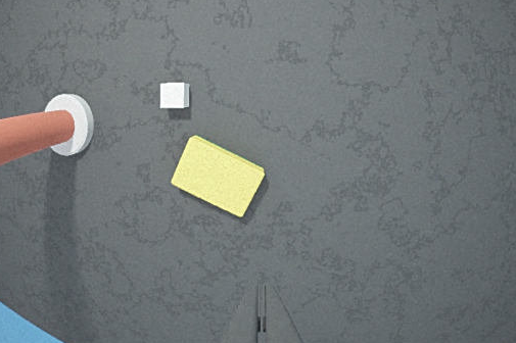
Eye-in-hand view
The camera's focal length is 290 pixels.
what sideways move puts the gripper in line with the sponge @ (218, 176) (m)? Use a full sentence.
With respect to the gripper tips, the lateral displacement of the sponge @ (218, 176) is 0.053 m left.
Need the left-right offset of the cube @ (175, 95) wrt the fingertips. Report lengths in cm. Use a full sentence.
The side-to-side move that centers the gripper on the cube @ (175, 95) is 10.3 cm left.
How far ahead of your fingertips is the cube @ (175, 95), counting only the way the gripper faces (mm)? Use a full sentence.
The forward offset of the cube @ (175, 95) from the gripper's fingertips along the approach axis is 217 mm.
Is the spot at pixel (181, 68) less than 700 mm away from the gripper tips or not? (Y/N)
Y.
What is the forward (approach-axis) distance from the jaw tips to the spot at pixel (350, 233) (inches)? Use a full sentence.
Along the tool axis, the spot at pixel (350, 233) sits beyond the tool tip by 9.9 in.
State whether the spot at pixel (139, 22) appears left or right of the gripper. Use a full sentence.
In the photo, the spot at pixel (139, 22) is found to the left of the gripper.
